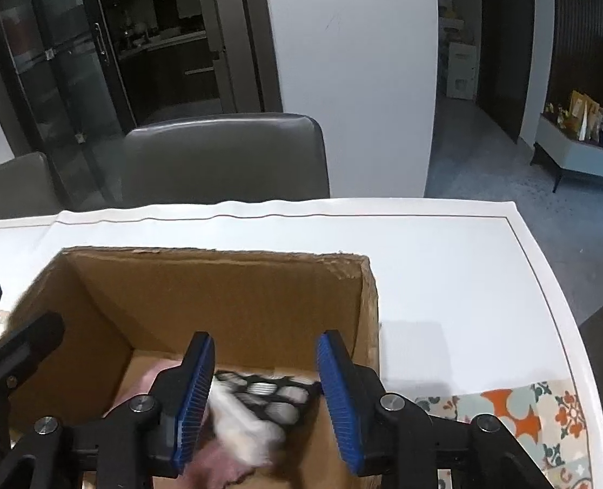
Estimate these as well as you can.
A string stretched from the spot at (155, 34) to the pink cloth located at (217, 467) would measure 378 cm.
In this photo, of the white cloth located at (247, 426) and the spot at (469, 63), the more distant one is the spot at (469, 63).
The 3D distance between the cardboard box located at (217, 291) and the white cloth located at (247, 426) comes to 10 cm.
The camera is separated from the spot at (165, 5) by 262 cm.
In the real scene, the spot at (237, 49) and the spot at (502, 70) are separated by 232 cm, point to point.
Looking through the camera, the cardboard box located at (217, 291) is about 22 cm away.
